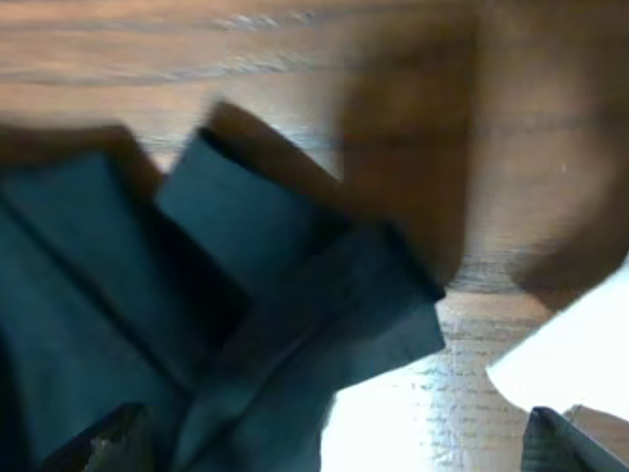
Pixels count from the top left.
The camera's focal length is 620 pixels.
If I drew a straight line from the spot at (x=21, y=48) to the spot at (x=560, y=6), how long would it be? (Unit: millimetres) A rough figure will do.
~121 millimeters

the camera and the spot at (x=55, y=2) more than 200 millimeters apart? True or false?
False

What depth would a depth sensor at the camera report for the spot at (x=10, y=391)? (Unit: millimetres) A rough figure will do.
Depth: 170 millimeters.

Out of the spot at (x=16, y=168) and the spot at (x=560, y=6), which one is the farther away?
Farther: the spot at (x=16, y=168)

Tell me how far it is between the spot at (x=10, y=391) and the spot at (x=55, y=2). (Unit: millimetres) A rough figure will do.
Roughly 103 millimeters in a straight line.

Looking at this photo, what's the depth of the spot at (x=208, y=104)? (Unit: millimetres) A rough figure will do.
That's 142 millimeters.

